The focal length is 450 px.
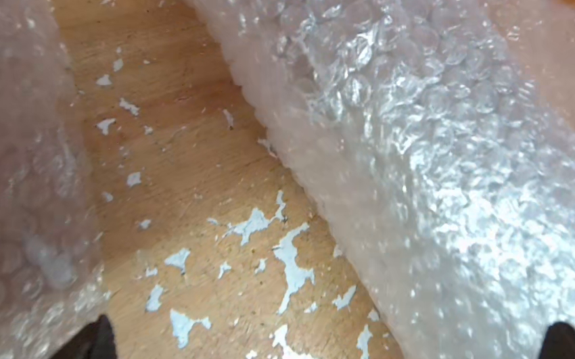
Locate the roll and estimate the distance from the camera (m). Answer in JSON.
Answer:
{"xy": [377, 46], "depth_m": 0.138}

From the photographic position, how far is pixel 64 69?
0.176m

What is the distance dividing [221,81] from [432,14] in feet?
0.327

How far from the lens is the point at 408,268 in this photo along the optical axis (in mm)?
158

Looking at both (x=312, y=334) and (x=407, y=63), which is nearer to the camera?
(x=407, y=63)

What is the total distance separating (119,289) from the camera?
0.184 m

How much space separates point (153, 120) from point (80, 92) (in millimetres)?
28

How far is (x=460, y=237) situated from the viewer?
0.484ft

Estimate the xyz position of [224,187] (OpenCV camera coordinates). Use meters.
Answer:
(-0.026, 0.002, 0.202)

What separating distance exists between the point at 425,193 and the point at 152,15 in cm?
13.2

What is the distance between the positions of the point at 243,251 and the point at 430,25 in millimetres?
117

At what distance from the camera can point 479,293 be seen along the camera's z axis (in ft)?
0.494

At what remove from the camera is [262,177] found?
8.25 inches

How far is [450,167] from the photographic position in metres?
0.145

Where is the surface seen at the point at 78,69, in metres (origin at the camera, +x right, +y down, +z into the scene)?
(-0.080, -0.041, 0.179)

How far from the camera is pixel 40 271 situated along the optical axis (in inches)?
6.81

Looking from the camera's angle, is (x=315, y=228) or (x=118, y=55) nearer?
(x=118, y=55)

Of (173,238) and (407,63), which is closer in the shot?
(407,63)
